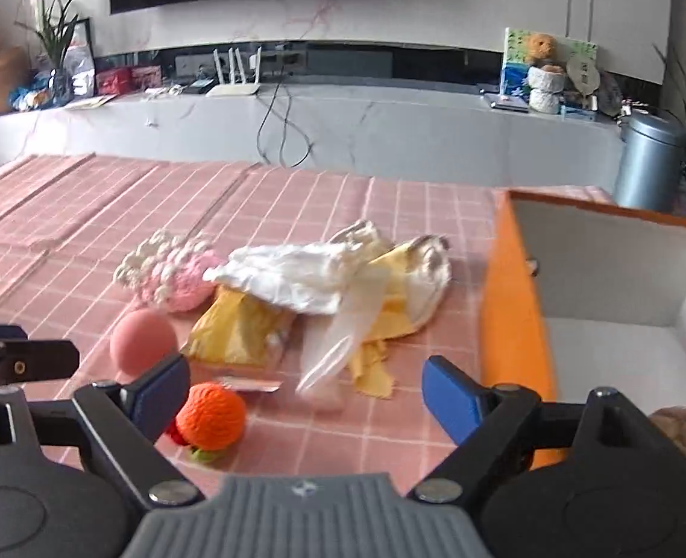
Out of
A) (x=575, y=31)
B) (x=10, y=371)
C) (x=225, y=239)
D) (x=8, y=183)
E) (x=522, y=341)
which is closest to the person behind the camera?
(x=10, y=371)

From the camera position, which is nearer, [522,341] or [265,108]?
[522,341]

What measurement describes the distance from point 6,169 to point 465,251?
2.829 feet

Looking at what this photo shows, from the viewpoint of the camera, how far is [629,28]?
135.7cm

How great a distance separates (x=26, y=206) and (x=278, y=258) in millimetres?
500

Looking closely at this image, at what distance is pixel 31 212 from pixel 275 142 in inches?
46.71

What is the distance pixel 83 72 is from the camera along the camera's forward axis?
1.775 m

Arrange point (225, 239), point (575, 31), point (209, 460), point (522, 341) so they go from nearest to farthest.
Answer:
point (522, 341) → point (209, 460) → point (225, 239) → point (575, 31)

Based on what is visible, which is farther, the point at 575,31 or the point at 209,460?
the point at 575,31

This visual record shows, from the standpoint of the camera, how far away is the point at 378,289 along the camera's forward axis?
357 mm

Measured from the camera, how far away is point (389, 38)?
1.600 m

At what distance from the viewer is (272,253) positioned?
14.38 inches

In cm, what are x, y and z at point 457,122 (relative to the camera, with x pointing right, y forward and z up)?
(41.1, 149.9, 54.7)

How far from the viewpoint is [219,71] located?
1668 millimetres

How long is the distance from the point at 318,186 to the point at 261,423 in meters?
0.395

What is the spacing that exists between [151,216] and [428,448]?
1.450 feet

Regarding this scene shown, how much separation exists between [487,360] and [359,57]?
164.8 centimetres

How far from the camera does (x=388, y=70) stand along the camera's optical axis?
5.530 ft

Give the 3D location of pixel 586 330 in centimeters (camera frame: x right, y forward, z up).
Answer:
(22.1, 36.6, -4.9)

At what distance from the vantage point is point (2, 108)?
5.768ft

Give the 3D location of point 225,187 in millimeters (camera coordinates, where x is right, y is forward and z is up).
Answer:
(-164, 613, 128)

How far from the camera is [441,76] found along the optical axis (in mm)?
1665

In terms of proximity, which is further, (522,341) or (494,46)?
(494,46)
